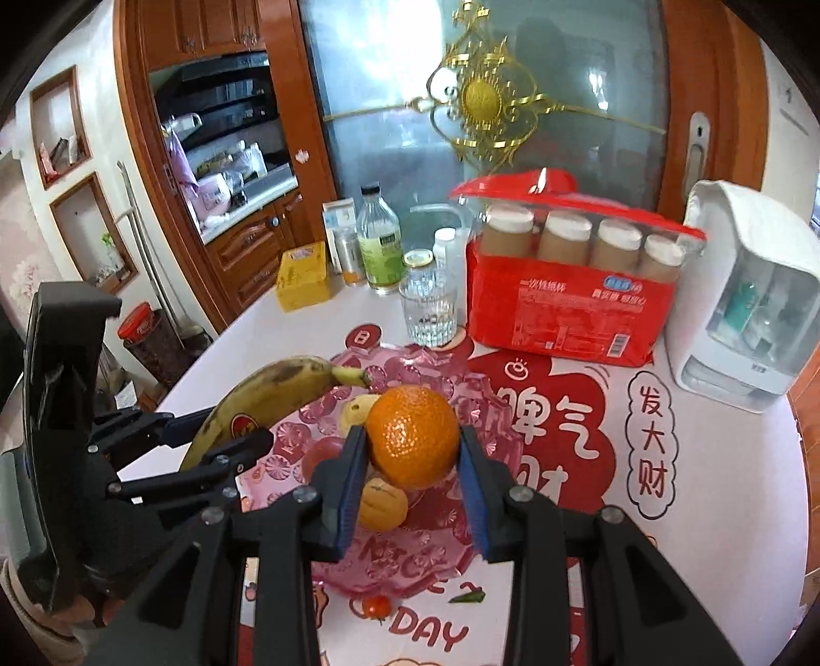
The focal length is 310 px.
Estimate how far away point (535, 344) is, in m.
0.40
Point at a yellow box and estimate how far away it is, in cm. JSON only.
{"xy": [303, 285], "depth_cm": 54.7}
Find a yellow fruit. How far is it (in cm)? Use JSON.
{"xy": [383, 510], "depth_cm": 25.4}
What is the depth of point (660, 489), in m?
0.25
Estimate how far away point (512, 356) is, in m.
0.43
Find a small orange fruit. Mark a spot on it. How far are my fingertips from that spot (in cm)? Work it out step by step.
Where the fingertips would meet: at (413, 438), depth ≈ 12.9 cm
Small orange fruit: at (411, 426), depth ≈ 10.8 cm
Ahead = object depth - fingertip depth = 10.8 - 12.9 = -2.1 cm
Right of the fingertips ≈ -0.1 cm
Down from the fingertips ≈ -1.1 cm
Distance = √(ahead² + right² + down²) = √((-2.1)² + (-0.1)² + (-1.1)²) = 2.4 cm
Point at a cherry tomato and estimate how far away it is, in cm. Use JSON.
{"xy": [374, 606], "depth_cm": 21.2}
